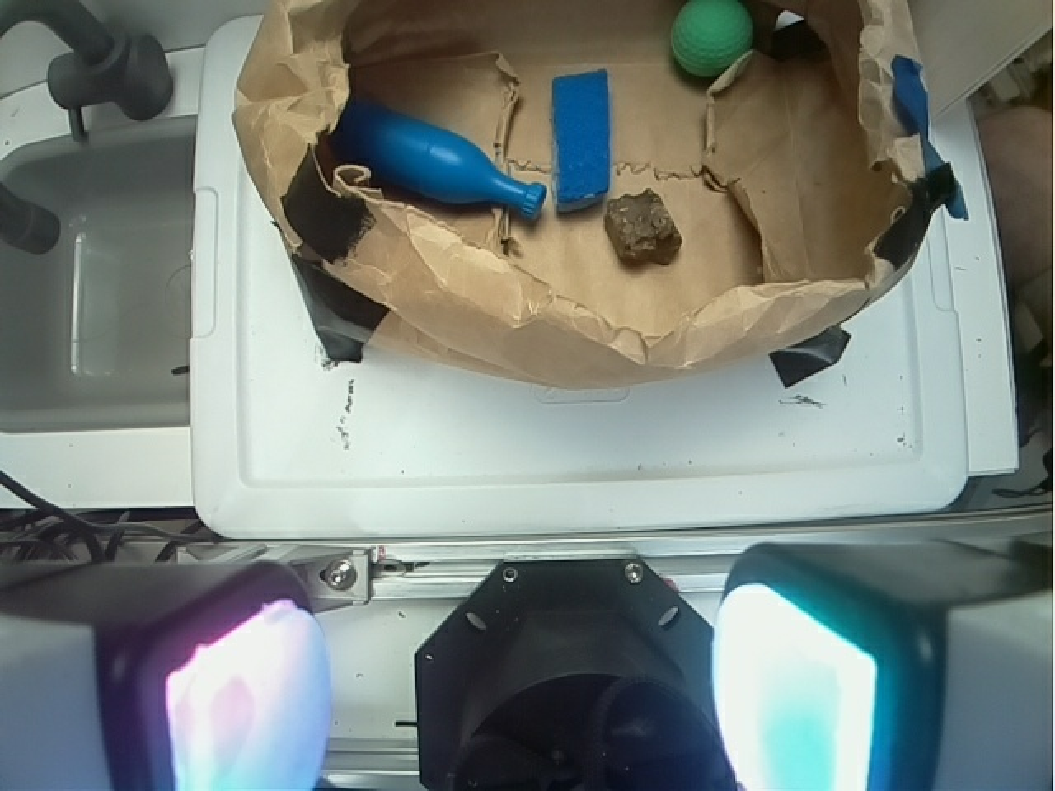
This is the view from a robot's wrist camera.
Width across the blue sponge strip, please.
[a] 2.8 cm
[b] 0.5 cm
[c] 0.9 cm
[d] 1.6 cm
a

